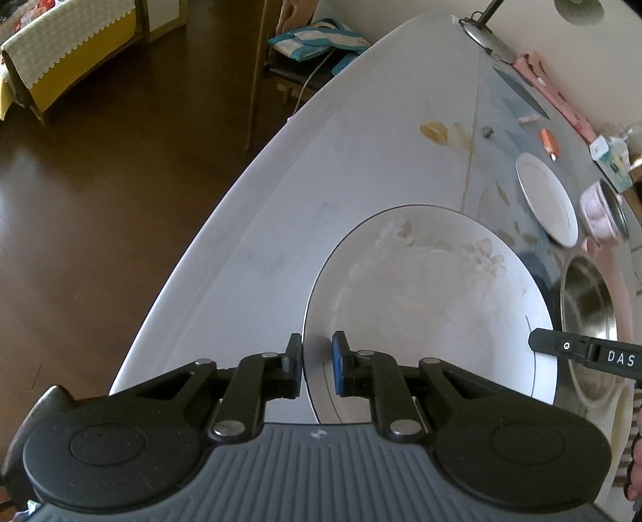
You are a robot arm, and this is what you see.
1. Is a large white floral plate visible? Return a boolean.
true
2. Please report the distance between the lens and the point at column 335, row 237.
Approximately 23.7 centimeters.
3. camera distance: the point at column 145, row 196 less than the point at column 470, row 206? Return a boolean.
false
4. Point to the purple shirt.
The camera can't see the purple shirt from here.
